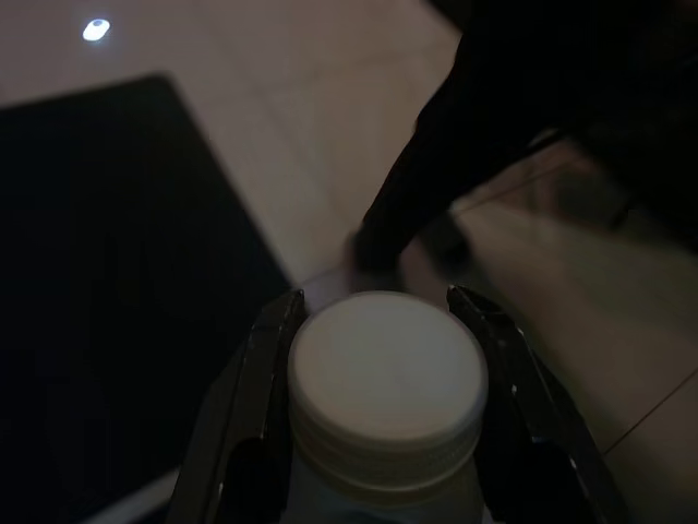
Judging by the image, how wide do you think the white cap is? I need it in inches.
1.2 inches
